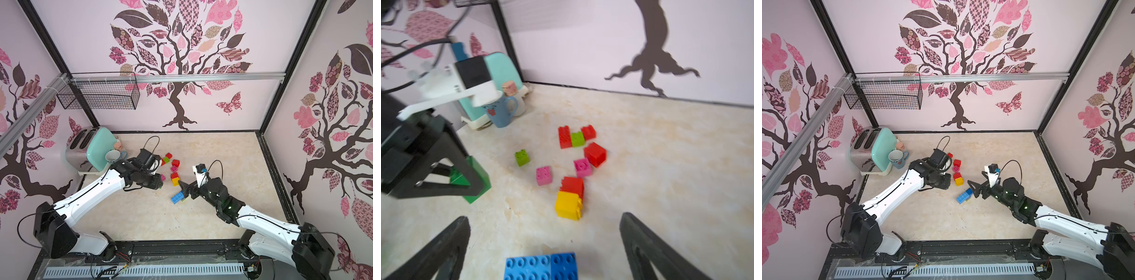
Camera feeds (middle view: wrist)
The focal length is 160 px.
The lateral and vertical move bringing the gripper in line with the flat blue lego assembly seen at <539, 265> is 0.7 centimeters left and 14.4 centimeters down.
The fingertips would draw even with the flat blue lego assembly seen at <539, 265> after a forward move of 4.8 centimeters.
